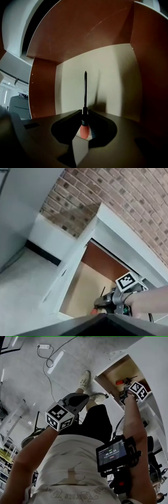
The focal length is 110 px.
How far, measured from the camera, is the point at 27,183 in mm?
445

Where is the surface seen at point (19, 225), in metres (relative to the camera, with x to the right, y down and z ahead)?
(-0.426, -0.175, 0.664)

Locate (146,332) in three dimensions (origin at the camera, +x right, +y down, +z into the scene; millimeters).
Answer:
(44, 59, 55)

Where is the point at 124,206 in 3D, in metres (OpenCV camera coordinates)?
(0.321, -0.377, 0.794)

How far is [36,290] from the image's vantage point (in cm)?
77.8

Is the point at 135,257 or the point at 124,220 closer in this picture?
the point at 135,257

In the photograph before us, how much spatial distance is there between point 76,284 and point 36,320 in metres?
0.468

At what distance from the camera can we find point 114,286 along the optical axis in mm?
524

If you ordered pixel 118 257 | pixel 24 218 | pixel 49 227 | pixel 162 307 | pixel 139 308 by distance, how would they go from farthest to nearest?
pixel 49 227 → pixel 24 218 → pixel 118 257 → pixel 139 308 → pixel 162 307

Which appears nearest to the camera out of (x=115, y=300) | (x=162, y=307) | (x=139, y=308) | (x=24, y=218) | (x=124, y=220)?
(x=162, y=307)

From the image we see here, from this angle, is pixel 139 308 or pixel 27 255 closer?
pixel 139 308

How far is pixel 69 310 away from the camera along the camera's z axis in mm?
347

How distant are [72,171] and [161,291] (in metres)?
0.926

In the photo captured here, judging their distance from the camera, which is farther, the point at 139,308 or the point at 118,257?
the point at 118,257

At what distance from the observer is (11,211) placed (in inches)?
19.09

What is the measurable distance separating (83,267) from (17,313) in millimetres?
538

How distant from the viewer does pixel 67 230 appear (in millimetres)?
963

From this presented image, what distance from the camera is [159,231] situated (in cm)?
83.5

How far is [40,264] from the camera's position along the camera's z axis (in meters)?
0.981

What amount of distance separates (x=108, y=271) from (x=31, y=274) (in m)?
0.660

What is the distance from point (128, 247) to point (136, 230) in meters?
0.649

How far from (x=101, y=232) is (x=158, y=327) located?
329mm

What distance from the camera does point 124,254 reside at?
0.388 metres
